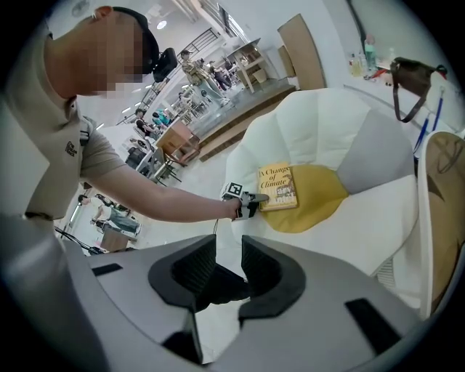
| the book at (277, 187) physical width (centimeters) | 16.6 |
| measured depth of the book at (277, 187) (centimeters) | 48.6 |
